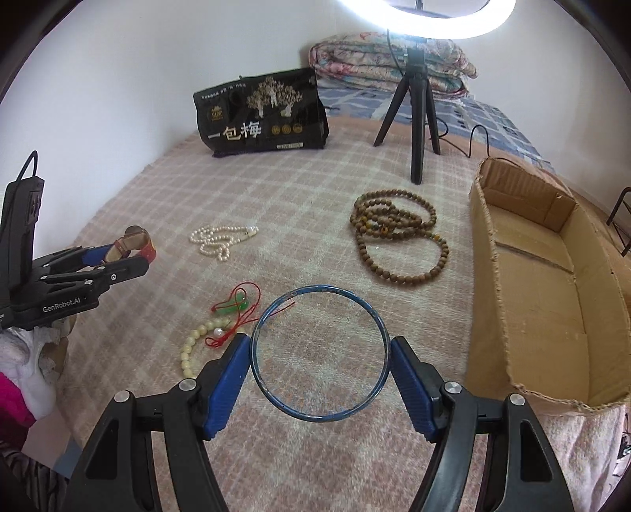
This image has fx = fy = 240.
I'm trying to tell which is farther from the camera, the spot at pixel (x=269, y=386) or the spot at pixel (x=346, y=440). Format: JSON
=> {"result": "spot at pixel (x=269, y=386)"}
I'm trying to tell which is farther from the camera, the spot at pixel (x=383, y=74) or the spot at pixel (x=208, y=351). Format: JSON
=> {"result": "spot at pixel (x=383, y=74)"}
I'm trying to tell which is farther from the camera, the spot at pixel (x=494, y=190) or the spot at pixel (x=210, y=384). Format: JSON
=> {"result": "spot at pixel (x=494, y=190)"}
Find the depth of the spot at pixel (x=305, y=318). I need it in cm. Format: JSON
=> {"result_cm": 18.2}
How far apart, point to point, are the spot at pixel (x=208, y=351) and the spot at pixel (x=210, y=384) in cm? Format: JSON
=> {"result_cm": 11.4}
